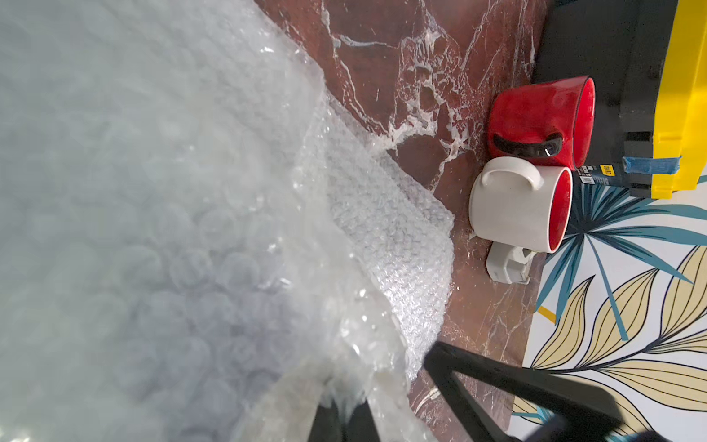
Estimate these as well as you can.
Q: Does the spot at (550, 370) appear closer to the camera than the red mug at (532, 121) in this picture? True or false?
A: False.
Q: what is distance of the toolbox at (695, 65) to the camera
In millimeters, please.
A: About 312 millimetres.
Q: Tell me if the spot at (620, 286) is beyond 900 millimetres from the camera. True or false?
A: False.
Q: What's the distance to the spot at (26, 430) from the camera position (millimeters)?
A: About 102 millimetres.
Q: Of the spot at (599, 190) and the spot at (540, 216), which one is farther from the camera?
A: The spot at (599, 190).
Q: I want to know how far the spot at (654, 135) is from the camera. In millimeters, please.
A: About 372 millimetres.
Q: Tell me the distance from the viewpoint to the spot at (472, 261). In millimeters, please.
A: About 388 millimetres.
